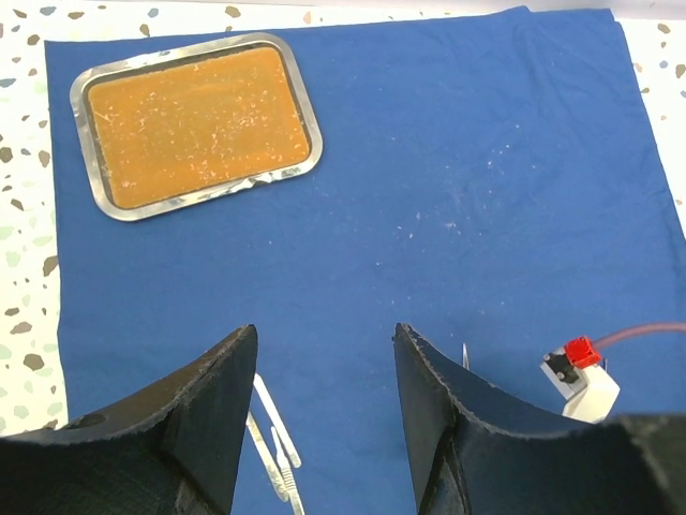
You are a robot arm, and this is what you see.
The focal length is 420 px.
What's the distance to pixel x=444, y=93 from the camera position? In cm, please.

53.1 centimetres from the camera.

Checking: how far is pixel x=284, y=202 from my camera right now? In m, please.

The camera is 0.483 metres from pixel x=284, y=202.

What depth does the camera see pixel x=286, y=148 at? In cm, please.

About 49.1 centimetres.

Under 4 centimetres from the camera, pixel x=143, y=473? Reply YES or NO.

NO

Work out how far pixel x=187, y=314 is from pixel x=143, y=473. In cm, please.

approx 41.5 centimetres

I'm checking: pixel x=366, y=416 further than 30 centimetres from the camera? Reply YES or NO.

YES

